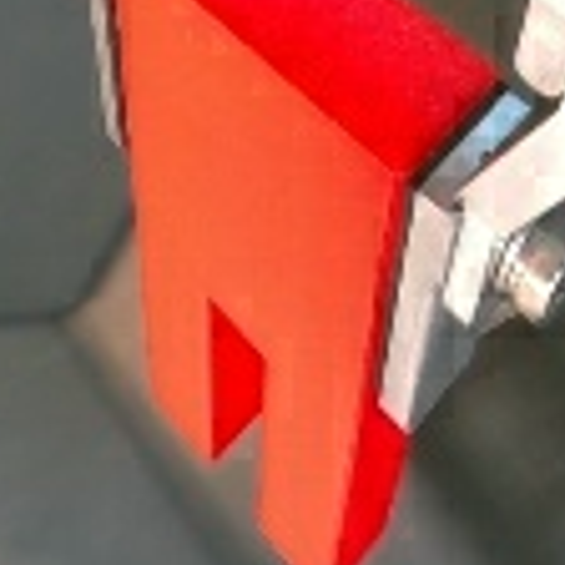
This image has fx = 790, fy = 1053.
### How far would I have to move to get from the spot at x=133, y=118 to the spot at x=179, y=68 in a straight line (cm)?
around 1.9 cm

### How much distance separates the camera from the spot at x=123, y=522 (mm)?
around 482 mm

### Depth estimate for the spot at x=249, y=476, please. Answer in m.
around 0.483 m

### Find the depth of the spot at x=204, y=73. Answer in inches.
around 5.2 in

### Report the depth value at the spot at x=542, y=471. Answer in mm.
around 413 mm

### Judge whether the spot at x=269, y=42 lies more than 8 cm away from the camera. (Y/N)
Y

